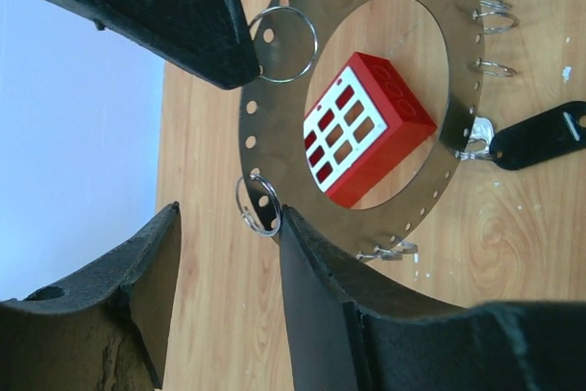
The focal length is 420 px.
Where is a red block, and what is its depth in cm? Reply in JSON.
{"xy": [369, 122], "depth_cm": 25.1}
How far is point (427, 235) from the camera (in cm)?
25.0
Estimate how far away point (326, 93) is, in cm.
28.7
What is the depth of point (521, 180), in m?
0.21
